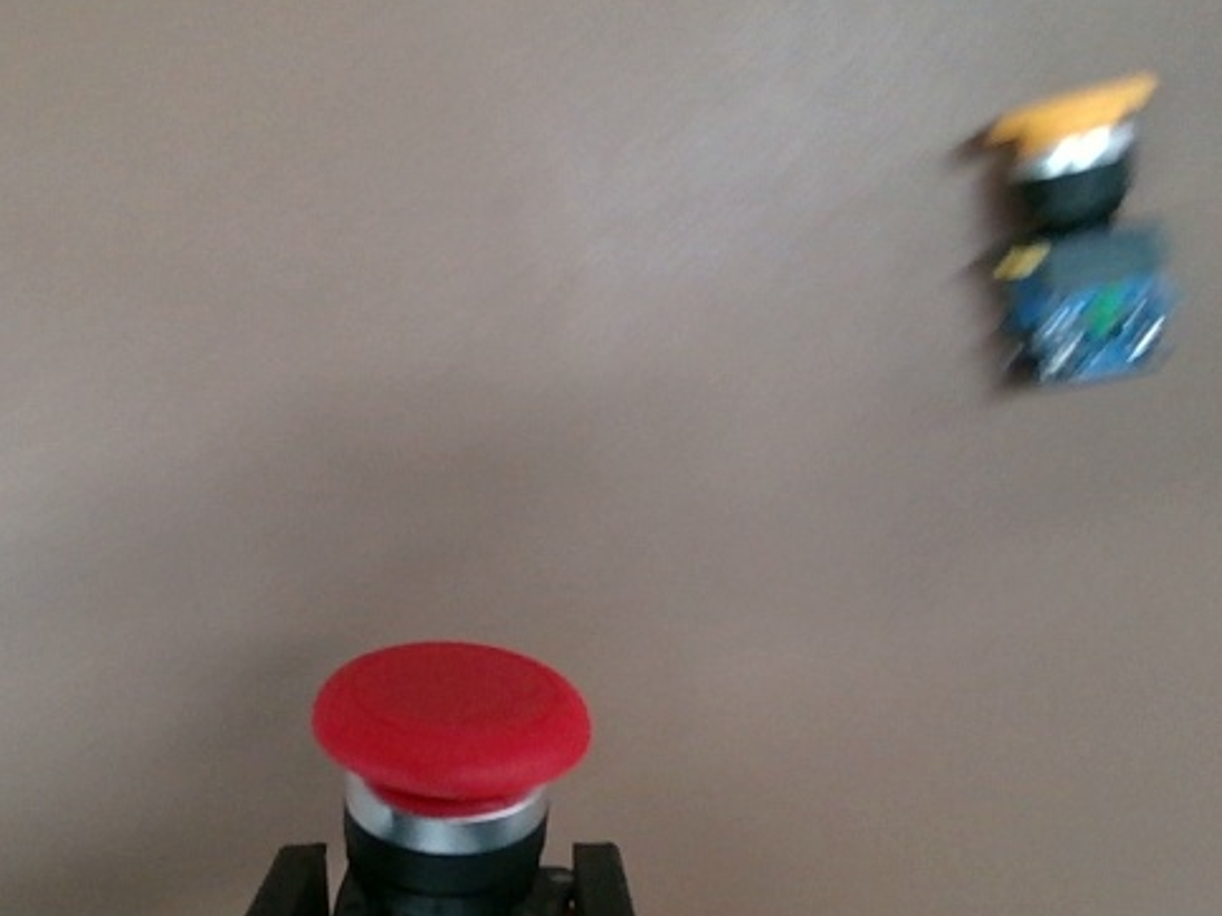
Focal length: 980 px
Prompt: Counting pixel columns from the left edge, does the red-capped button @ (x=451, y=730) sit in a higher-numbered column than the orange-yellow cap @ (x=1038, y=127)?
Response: no

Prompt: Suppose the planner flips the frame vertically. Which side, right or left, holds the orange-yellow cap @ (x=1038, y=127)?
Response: right

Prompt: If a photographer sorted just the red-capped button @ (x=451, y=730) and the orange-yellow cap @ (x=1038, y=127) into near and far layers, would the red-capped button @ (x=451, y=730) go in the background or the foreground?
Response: the foreground

